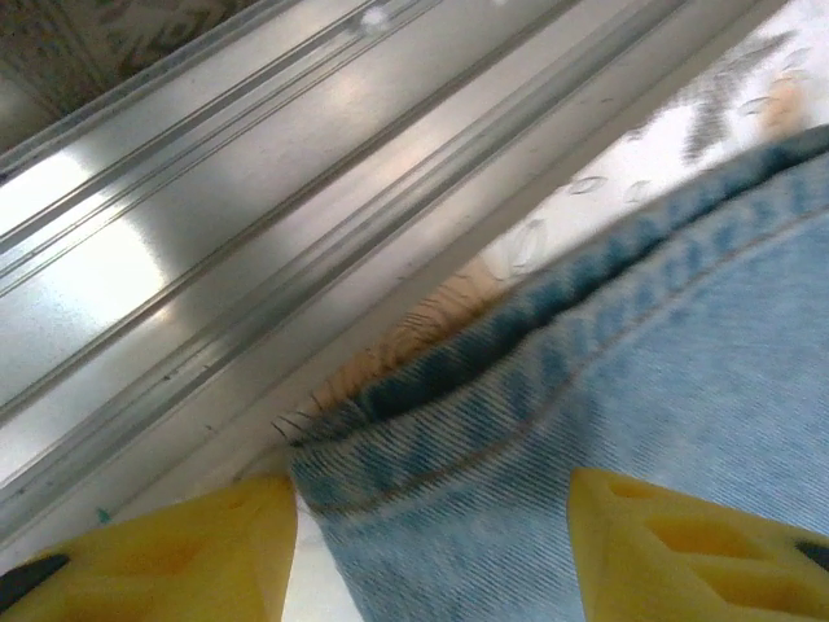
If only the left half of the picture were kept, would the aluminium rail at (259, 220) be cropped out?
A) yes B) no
B
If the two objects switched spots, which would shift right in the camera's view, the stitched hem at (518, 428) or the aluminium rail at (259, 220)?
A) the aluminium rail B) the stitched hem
A
